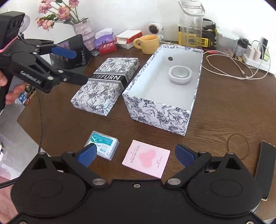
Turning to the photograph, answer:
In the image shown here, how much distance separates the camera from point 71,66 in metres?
0.655

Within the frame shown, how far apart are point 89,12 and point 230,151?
1.049 m

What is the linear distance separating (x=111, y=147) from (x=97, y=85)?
23.9 cm

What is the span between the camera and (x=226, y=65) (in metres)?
0.433

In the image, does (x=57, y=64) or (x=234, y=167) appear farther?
(x=57, y=64)

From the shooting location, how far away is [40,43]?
0.157m

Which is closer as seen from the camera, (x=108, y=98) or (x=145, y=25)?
(x=108, y=98)

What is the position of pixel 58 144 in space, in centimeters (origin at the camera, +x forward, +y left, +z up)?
(36.8, 26.4, -10.0)

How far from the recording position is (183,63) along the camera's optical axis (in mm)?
427

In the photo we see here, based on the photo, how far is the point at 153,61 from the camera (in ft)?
1.269

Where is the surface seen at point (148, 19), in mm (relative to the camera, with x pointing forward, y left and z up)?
(592, -70, 544)

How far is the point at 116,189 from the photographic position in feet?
0.163

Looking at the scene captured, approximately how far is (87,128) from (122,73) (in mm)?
230

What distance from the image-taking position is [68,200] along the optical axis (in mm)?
38

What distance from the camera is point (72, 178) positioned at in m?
0.052

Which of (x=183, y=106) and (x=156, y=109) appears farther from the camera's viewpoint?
(x=183, y=106)

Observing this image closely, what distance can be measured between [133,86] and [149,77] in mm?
99

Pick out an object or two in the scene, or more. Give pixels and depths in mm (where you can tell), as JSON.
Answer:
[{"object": "yellow mug", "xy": [148, 43], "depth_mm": 529}, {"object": "white round container", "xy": [180, 75], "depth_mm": 397}, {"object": "open floral storage box", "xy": [158, 115], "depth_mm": 284}, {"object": "dark phone", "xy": [265, 165]}, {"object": "pink card", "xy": [146, 158], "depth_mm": 274}, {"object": "small clear floss box", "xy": [105, 144]}]
